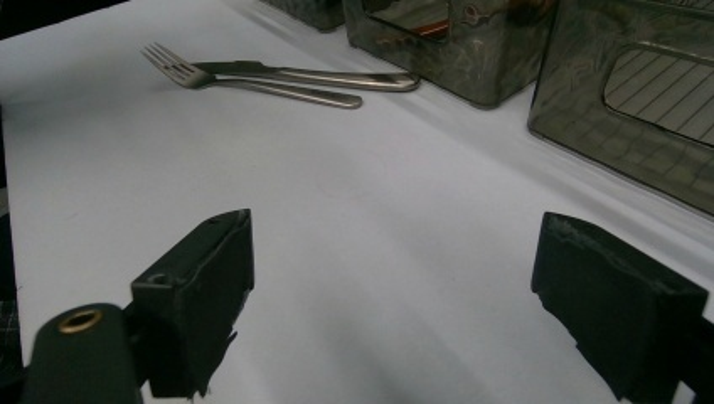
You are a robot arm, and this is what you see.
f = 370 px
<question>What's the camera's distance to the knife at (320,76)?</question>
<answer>26.9 centimetres</answer>
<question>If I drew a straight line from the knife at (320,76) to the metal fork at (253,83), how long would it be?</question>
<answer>5.4 centimetres</answer>
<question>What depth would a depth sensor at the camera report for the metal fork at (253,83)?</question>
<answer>28.1 centimetres</answer>
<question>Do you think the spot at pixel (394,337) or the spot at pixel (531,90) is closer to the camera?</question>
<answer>The spot at pixel (394,337)</answer>
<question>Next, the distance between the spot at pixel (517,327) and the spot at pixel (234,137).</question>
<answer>19.9 centimetres</answer>
